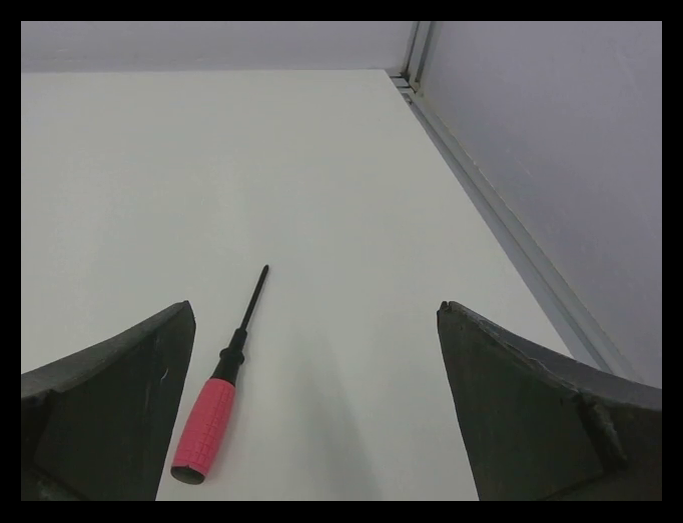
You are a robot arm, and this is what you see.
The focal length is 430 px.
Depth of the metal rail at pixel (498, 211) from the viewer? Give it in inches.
The camera depth at the metal rail at pixel (498, 211) is 17.8 inches.
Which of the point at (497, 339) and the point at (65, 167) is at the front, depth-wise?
In the depth comparison of the point at (497, 339) and the point at (65, 167), the closer one is the point at (497, 339).
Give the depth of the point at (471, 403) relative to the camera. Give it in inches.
From where the picture was taken, the point at (471, 403) is about 4.7 inches away.
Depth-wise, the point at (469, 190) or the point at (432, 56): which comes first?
Between the point at (469, 190) and the point at (432, 56), the one that comes first in depth is the point at (469, 190).
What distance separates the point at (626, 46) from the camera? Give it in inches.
The distance from the camera to the point at (626, 46) is 13.1 inches.
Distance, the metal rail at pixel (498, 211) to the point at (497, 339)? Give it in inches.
The Euclidean distance from the metal rail at pixel (498, 211) to the point at (497, 339) measures 14.8 inches.
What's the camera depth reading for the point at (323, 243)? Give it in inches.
The range from the camera to the point at (323, 243) is 14.4 inches.
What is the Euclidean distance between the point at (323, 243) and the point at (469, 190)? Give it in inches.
Measured point to point, the point at (323, 243) and the point at (469, 190) are 7.6 inches apart.
